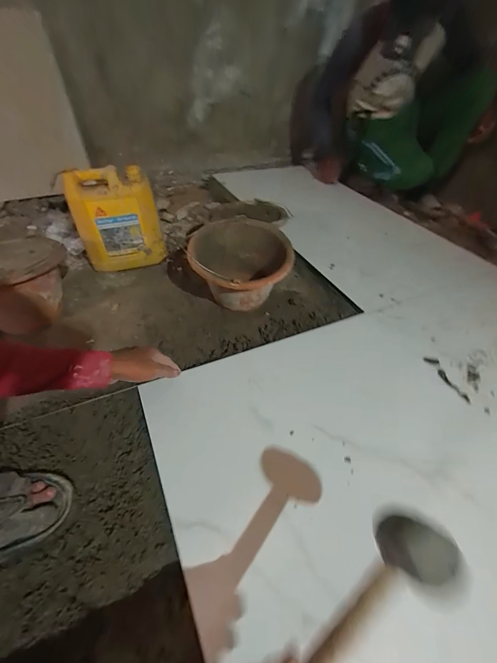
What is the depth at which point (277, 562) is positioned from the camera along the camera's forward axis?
41.4 cm

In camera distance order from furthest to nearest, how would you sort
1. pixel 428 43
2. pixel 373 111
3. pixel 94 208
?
pixel 373 111 > pixel 428 43 > pixel 94 208

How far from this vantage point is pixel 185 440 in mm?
536

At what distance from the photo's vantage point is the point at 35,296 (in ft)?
2.229

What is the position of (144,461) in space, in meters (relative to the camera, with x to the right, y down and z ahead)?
(-0.176, 0.221, 0.503)

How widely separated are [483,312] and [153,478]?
0.993m

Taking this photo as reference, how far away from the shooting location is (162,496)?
0.465 m

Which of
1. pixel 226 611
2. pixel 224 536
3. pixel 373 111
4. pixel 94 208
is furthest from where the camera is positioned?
pixel 373 111

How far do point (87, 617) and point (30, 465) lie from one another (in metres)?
0.246

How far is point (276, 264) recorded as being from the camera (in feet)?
2.790

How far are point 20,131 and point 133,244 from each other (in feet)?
3.960

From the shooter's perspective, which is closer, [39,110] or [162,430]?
[162,430]

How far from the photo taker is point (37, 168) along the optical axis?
161.0 cm

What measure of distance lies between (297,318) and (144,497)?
535mm

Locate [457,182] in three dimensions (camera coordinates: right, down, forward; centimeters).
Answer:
(97.2, -69.5, 137.8)

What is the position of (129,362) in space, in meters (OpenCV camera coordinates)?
(-0.197, 0.051, 0.490)

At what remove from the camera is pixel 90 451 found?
0.518 metres

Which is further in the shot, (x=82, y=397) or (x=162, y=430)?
(x=82, y=397)

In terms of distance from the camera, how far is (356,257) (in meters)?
1.206

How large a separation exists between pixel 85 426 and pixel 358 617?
1.643ft

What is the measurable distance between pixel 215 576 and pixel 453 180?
5.667ft

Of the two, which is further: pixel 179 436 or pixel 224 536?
pixel 179 436

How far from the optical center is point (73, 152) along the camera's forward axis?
1500 millimetres
